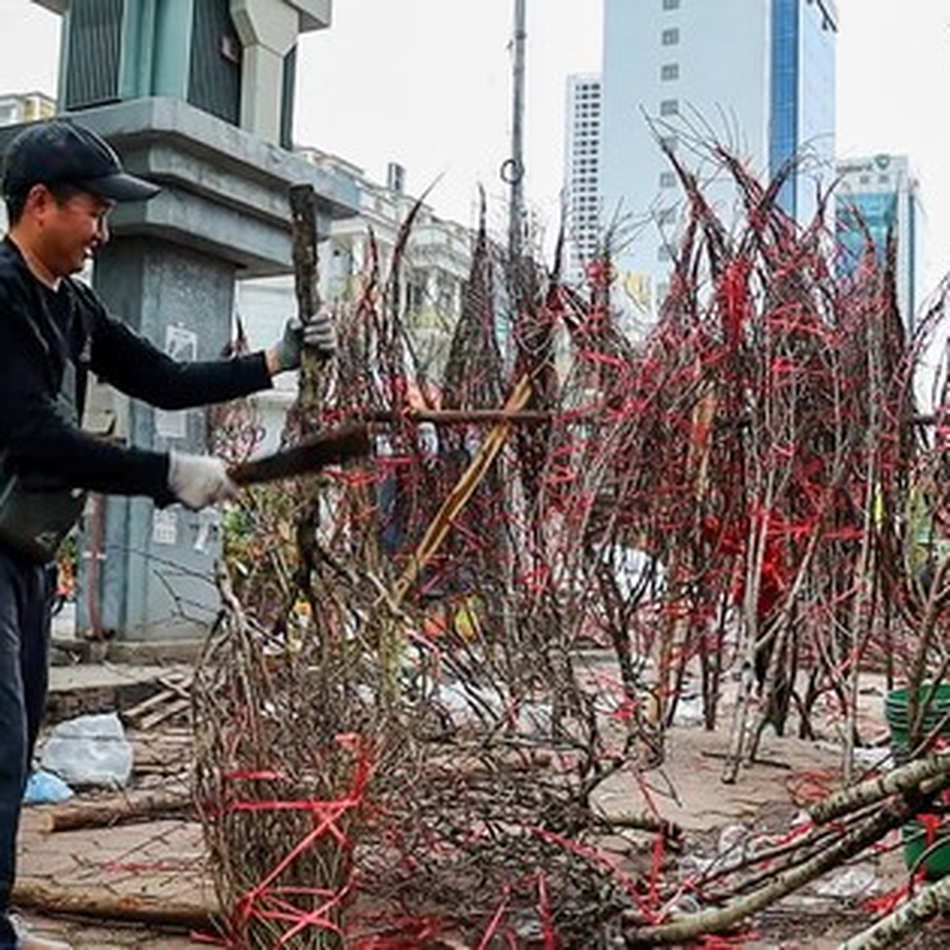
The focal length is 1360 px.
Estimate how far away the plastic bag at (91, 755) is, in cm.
525.0
